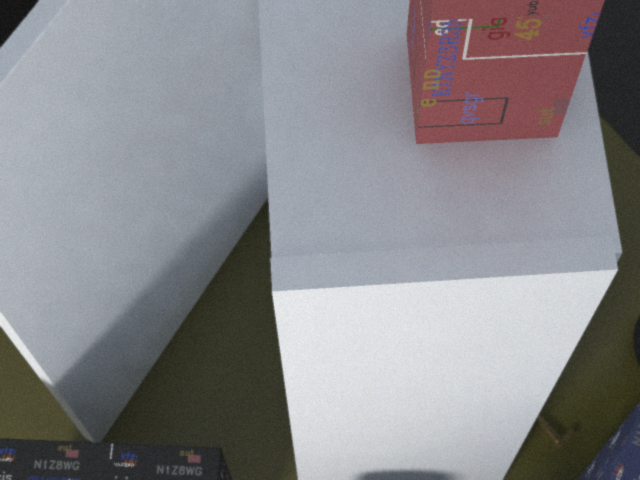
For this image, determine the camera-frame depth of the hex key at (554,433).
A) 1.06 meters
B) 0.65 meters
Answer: A
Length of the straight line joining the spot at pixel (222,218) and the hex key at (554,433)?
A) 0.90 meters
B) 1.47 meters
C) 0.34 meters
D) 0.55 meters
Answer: C
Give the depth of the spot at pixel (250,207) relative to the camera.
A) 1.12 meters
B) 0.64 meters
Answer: A
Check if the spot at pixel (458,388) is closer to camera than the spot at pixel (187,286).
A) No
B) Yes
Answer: B
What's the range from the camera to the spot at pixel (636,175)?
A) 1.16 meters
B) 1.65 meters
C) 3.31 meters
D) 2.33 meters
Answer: A
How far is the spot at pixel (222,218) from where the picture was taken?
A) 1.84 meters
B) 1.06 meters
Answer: B
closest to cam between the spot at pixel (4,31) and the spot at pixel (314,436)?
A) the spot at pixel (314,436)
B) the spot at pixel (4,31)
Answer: A
